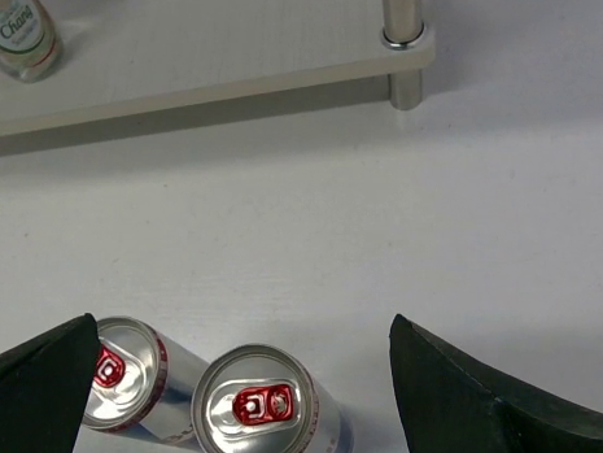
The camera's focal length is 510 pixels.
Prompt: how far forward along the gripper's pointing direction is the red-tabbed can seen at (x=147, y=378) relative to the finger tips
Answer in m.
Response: 0.025

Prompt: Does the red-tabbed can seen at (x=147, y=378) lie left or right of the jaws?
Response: left

